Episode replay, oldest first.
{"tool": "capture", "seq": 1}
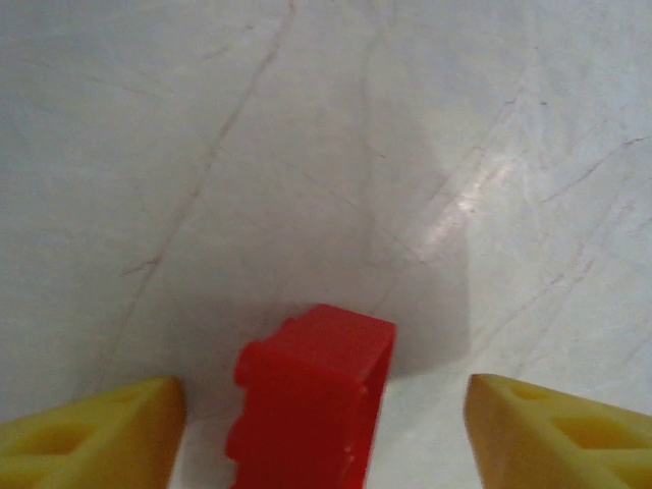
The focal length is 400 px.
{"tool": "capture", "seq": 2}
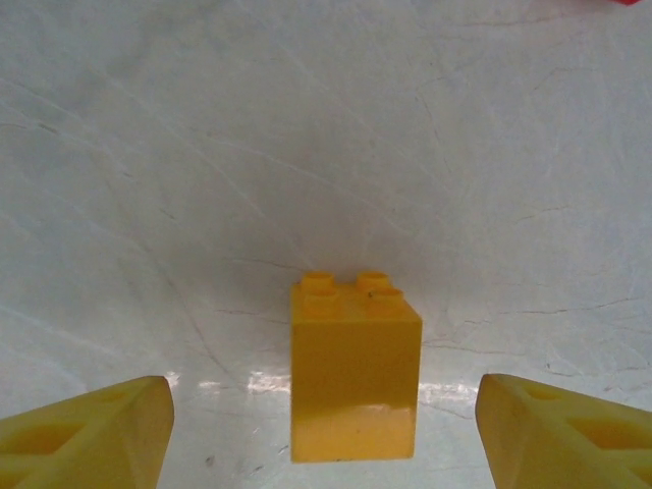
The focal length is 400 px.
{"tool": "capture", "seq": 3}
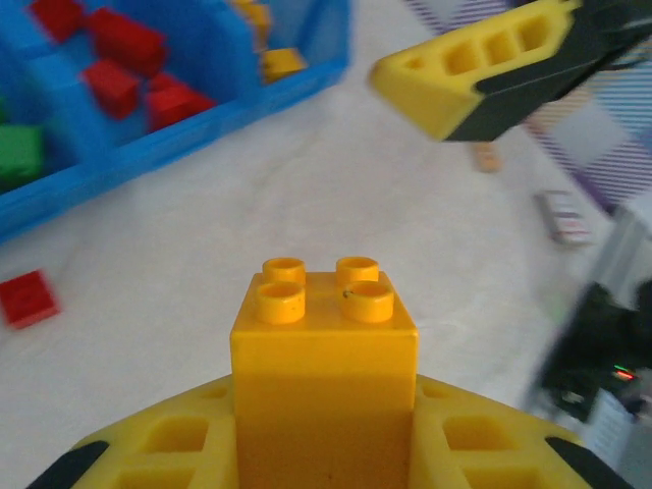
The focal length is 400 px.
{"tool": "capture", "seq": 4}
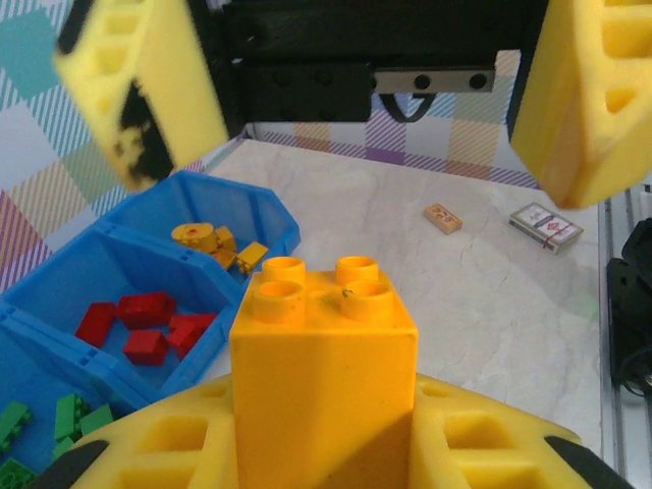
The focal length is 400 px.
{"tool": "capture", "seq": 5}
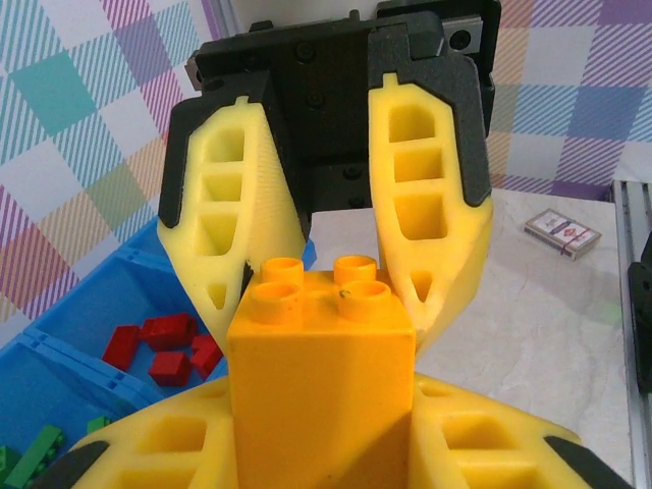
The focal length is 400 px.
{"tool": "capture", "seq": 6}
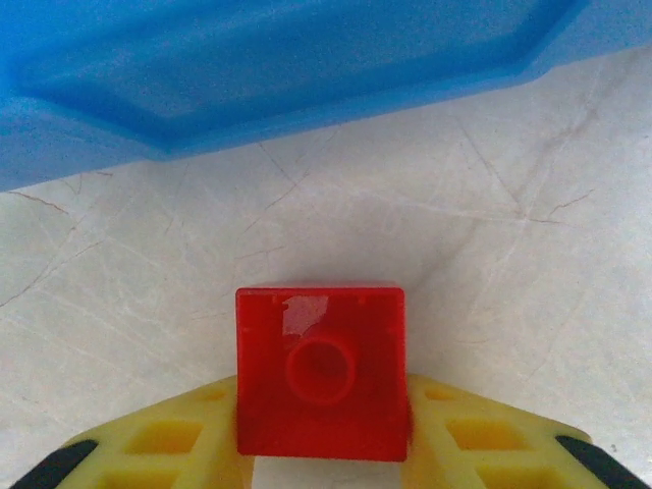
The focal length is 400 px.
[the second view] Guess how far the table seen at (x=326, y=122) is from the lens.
115 millimetres

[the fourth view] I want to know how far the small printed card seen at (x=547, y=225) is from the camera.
602 millimetres

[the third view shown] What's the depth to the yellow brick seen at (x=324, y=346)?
66 millimetres

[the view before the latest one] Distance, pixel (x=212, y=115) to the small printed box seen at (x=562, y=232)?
629 millimetres

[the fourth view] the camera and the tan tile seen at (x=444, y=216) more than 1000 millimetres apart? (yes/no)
No

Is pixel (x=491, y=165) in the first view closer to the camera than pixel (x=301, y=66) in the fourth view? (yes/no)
Yes

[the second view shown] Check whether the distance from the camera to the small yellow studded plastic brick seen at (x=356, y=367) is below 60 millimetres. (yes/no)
No

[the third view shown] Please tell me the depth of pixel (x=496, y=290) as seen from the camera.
487 millimetres

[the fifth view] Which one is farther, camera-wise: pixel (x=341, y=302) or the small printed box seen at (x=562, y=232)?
The small printed box seen at (x=562, y=232)

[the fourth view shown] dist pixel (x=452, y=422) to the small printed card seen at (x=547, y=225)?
625 millimetres

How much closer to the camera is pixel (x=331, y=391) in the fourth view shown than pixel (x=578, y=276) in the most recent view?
23 millimetres

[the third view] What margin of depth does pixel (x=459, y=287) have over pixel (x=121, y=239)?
120 millimetres

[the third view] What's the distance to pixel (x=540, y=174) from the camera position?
619 millimetres

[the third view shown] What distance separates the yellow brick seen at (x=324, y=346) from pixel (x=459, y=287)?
433 millimetres

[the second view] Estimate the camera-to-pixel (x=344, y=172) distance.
118 millimetres

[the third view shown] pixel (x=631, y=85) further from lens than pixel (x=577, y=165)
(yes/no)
No

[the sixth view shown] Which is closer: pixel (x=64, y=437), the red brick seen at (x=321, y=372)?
The red brick seen at (x=321, y=372)

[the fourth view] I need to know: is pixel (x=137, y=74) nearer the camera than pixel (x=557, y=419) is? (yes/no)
Yes

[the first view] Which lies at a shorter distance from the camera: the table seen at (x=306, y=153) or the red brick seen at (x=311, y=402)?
The red brick

